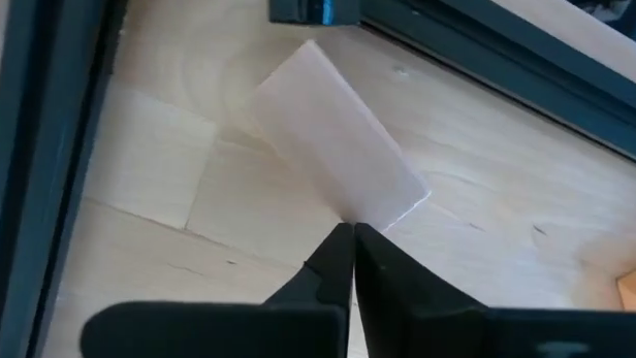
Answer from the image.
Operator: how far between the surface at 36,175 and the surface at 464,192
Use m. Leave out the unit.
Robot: 0.164
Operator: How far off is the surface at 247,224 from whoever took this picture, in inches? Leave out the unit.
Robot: 5.6
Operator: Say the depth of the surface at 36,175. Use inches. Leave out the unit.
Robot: 4.4
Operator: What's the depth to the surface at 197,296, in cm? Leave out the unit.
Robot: 15.1
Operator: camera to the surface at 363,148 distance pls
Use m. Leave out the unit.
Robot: 0.133
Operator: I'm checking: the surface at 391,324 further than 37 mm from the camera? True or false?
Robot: True.
